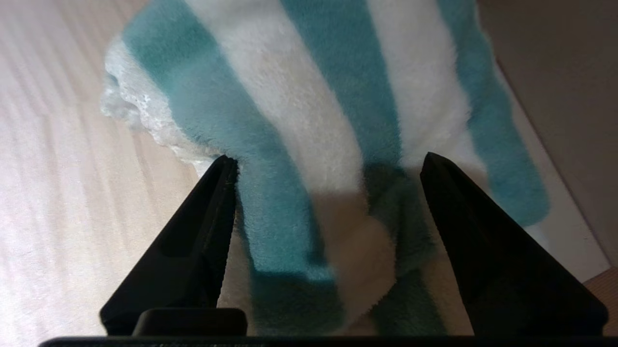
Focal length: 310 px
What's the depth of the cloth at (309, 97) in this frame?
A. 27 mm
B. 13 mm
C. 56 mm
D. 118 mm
D.
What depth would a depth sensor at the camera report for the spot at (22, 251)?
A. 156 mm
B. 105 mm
A.
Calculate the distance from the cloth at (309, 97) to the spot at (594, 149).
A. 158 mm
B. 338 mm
A.
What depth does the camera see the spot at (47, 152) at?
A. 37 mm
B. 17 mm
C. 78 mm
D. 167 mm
D.
